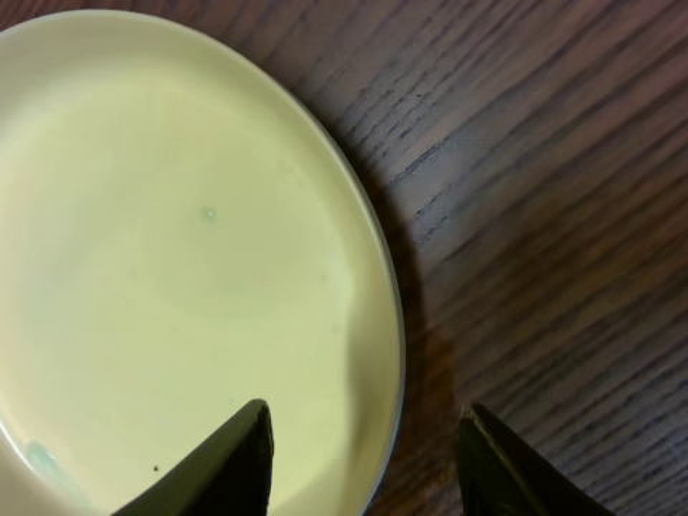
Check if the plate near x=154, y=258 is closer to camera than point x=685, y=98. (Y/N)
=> N
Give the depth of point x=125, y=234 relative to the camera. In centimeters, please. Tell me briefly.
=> The depth is 15.6 centimeters.
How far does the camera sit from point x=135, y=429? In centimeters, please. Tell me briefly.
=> Maybe 16.3 centimeters.
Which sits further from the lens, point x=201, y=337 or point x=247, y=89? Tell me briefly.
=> Point x=201, y=337 is farther.
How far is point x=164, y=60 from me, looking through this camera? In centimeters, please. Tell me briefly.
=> 13.7 centimeters or so.
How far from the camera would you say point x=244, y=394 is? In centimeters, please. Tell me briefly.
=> 14.9 centimeters, roughly.
